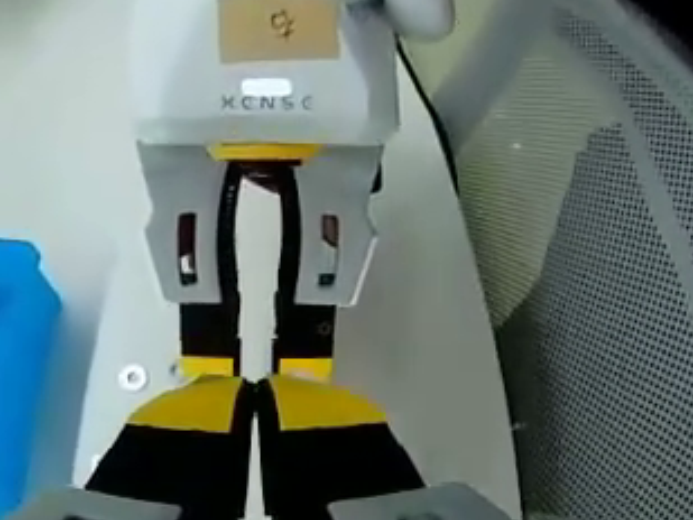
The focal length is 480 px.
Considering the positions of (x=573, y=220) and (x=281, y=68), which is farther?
(x=573, y=220)

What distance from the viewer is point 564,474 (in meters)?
0.229

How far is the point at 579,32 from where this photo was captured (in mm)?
262

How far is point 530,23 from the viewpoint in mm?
290

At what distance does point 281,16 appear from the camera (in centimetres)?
8.6

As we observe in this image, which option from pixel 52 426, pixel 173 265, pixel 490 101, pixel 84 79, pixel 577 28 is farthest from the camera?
pixel 84 79

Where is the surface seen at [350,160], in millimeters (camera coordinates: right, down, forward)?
(2, -34, 158)

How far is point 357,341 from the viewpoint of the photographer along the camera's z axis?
0.262 metres

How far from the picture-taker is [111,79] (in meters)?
0.371

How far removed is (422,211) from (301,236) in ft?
0.538

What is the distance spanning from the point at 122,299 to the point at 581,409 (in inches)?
10.77

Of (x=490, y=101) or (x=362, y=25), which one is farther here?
(x=490, y=101)

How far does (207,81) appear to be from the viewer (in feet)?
0.283

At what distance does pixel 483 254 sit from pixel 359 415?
0.269 m

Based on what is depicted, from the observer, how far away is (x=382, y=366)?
0.255 metres

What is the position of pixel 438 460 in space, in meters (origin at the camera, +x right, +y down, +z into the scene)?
(0.051, 0.105, 0.228)

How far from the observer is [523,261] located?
1.004 ft

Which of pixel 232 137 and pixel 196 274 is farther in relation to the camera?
pixel 196 274

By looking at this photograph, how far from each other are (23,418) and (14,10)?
0.556 m

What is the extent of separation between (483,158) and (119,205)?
0.270m

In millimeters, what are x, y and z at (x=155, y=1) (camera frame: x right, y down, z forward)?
(-41, -57, 88)

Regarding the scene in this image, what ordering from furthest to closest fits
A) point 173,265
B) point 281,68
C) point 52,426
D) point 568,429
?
point 568,429 > point 52,426 > point 173,265 > point 281,68

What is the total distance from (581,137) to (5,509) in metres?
0.390
